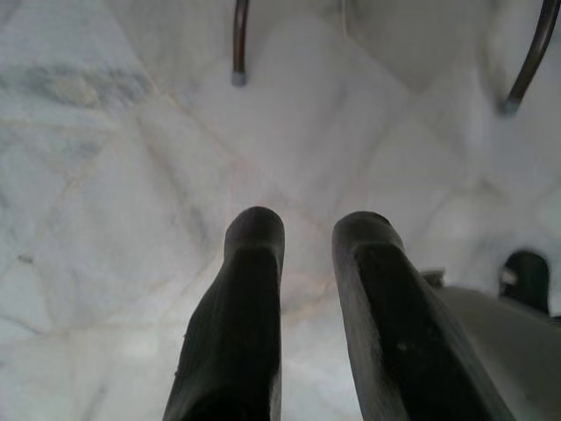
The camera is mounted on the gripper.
Prompt: At what distance from the camera does the point at 515,180 appear in millimeters? Reply in plain English.
Response: The estimated depth of the point at 515,180 from the camera is 578 millimetres.

Prompt: what depth is the point at 480,24 at
(Unit: millimeters) Reply in plain English.
Response: The distance from the camera to the point at 480,24 is 584 millimetres.

Prompt: Camera distance of the point at 514,101 in millimeters? Reply in plain English.
Response: From where the picture was taken, the point at 514,101 is about 551 millimetres away.

Prompt: i need the depth for the point at 156,245
(Unit: millimeters) Reply in plain English.
Response: From the viewpoint of this photo, the point at 156,245 is 645 millimetres away.

Prompt: What is the distance between the camera and the point at 335,373 in millimeters? Reply in plain English.
Response: The point at 335,373 sits 610 millimetres from the camera.

Prompt: What's the depth of the point at 373,158 in this frame in millimeters? Reply in plain English.
Response: Looking through the camera, the point at 373,158 is about 599 millimetres away.

